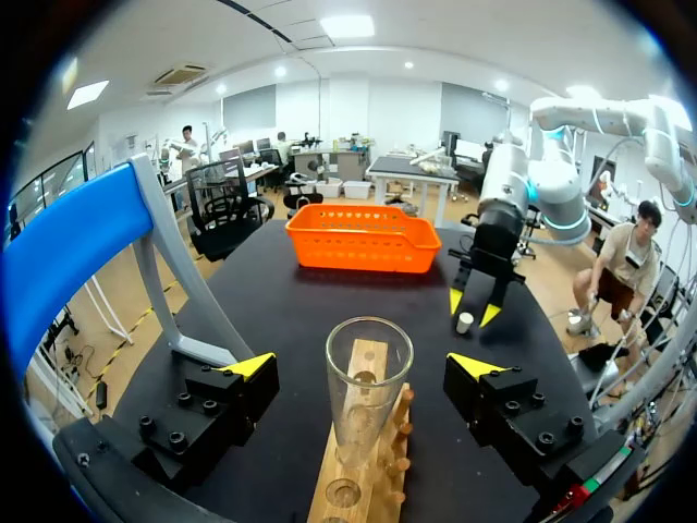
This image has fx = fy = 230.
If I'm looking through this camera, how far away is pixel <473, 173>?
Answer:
389.0 centimetres
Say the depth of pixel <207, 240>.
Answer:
126.0 centimetres
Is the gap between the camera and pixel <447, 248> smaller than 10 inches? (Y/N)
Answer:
N
